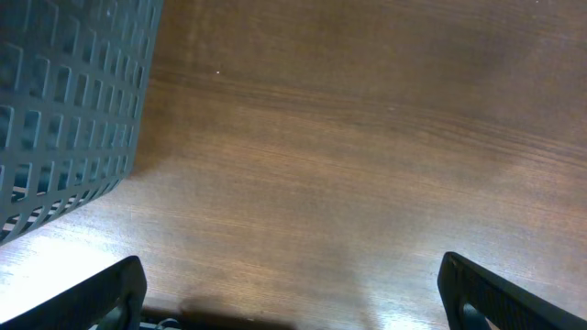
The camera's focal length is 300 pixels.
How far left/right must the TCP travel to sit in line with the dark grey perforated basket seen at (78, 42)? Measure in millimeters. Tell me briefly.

That's 169 mm to the left.

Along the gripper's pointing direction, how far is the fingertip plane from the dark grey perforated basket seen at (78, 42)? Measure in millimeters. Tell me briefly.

About 177 mm along the axis.

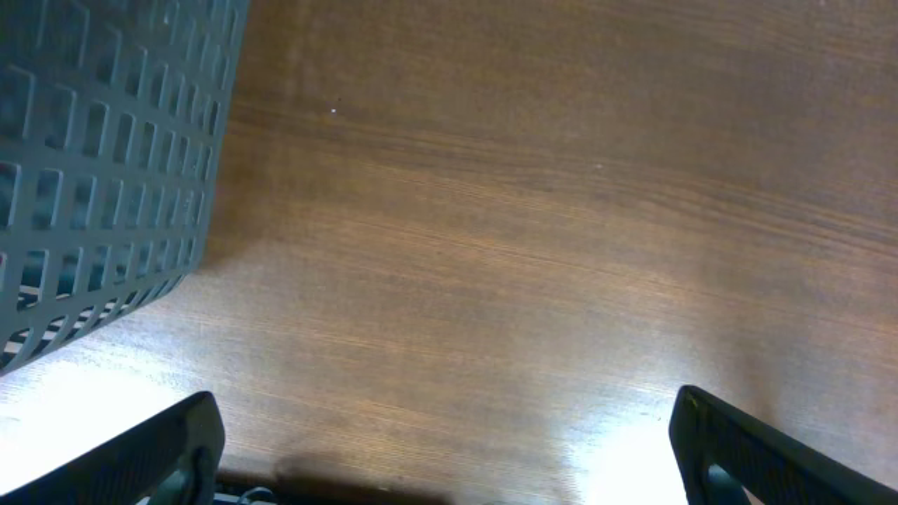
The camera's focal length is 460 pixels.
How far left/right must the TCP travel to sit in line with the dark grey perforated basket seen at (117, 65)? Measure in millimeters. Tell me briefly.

That's 168 mm to the left.

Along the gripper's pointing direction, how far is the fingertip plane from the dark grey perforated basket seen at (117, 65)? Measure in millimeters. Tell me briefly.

About 174 mm along the axis.

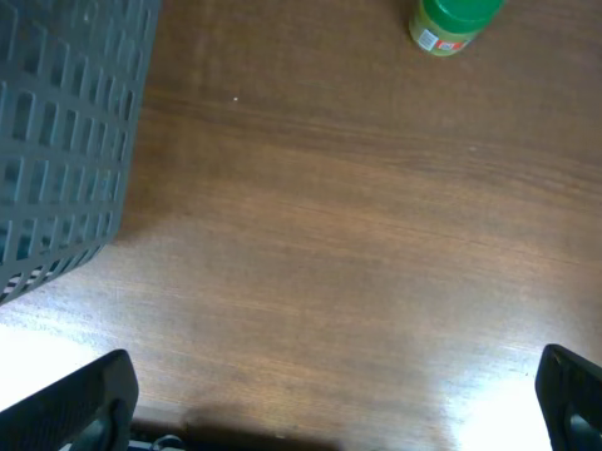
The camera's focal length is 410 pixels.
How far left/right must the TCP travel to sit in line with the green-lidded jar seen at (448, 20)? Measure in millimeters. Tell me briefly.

That's 91 mm to the right.

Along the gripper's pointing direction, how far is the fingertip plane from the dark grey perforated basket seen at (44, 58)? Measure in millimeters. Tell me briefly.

About 176 mm along the axis.

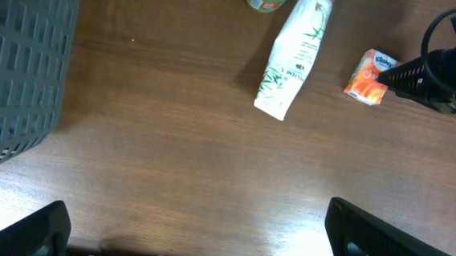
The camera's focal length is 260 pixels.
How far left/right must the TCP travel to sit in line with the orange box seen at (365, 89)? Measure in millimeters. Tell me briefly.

That's 256 mm to the right.

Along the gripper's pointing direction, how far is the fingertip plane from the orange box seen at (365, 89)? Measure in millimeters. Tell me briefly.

About 312 mm along the axis.

